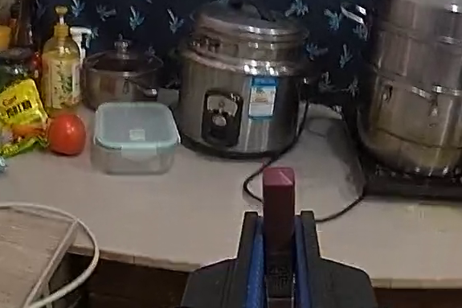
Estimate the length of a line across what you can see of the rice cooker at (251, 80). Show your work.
True size ~ 22.6 cm
Edge pixels: (182, 70), (300, 88)
Size in pixels = sqrt((300 - 182)**2 + (88 - 70)**2) = 119 px
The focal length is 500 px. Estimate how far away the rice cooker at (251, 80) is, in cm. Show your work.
Depth = focal length * true size / size in pixels = 500 * 22.6 / 119 = 95.0 cm
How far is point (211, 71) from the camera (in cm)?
88.4
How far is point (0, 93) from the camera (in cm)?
88.1
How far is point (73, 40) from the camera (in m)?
1.00
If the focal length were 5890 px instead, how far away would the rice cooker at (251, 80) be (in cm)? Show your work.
Depth = focal length * true size / size in pixels = 5890 * 22.6 / 119 = 1118.6 cm
